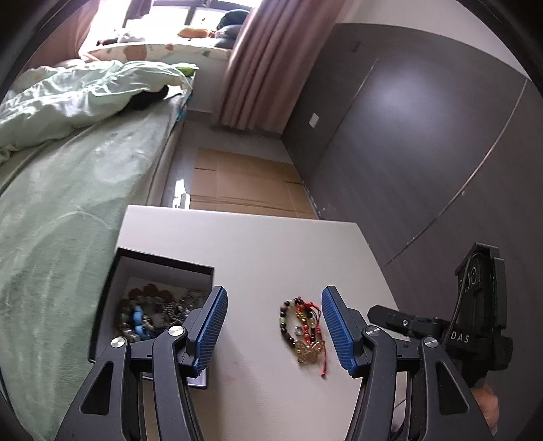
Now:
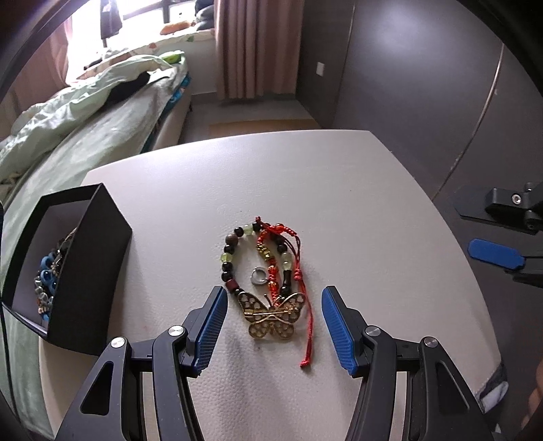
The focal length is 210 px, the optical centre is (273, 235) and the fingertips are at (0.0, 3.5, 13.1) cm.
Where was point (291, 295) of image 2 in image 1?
[317, 341]
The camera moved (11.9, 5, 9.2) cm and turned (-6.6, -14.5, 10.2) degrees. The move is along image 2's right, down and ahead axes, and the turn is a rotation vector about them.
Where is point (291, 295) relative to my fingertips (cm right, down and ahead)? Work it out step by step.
In image 1: (317, 341)
Lens distortion: too large to triangulate
Estimated depth: about 12.5 cm
Right of the camera = (x - centre x) * depth / focal length = (291 - 273) * 12.5 / 210 = 1.1 cm
Down from the camera = (y - centre y) * depth / focal length = (295 - 235) * 12.5 / 210 = 3.6 cm
Offset = (right, down, depth) - fingertips = (1.1, 3.6, 12.5) - (0.0, 3.5, 13.1) = (1.1, 0.1, -0.6) cm
Would the fingertips close on that exact spot? yes
